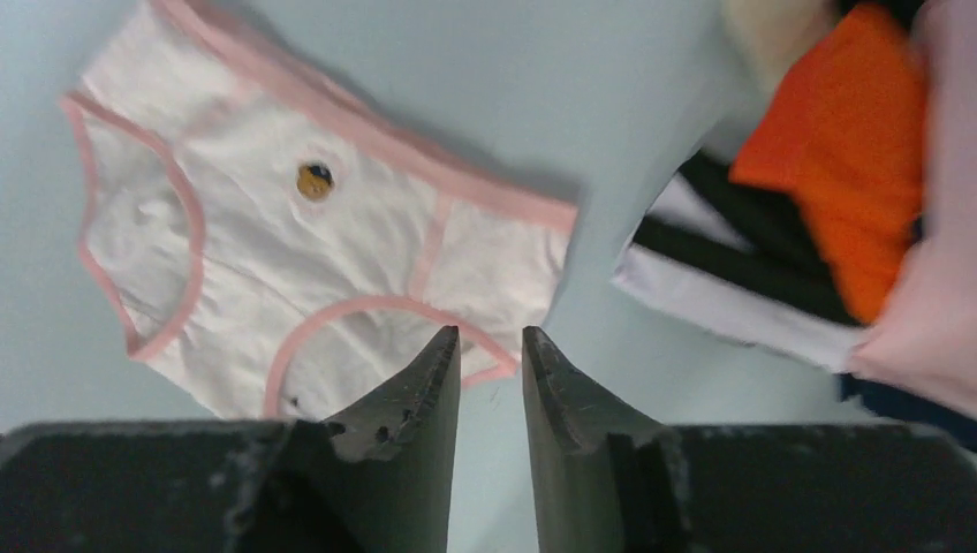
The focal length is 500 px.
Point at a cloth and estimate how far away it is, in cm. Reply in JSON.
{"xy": [296, 239], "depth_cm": 29.6}
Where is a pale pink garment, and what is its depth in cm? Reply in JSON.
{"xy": [917, 351], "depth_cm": 21.5}
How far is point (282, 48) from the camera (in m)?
0.282
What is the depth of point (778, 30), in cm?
23.4
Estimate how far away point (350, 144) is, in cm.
28.3
